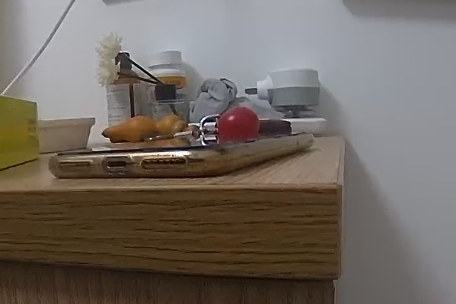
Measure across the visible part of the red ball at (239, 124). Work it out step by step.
Physical size ≈ 3.3 cm
Edges: (217, 124), (259, 124)
Size in the image = 259 − 217 = 42 px
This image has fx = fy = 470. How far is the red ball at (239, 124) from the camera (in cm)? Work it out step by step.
Distance from the camera = focal length × physical size / size in the image = 470 × 3.3 / 42 = 36.9 cm
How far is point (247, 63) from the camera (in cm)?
54.5
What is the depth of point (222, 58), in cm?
55.3
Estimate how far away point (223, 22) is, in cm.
54.5
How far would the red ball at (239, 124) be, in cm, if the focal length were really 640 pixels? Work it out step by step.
Distance from the camera = focal length × physical size / size in the image = 640 × 3.3 / 42 = 50.3 cm
